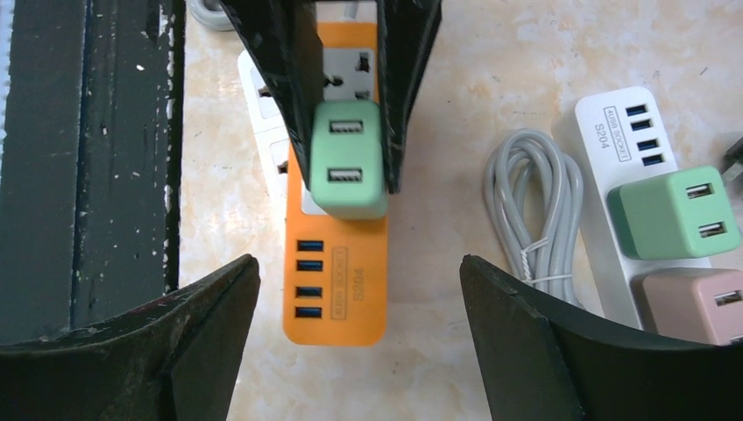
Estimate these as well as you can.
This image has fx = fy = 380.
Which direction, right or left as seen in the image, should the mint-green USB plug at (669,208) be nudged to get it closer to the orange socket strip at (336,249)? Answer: left
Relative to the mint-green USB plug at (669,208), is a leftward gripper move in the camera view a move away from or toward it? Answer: away from
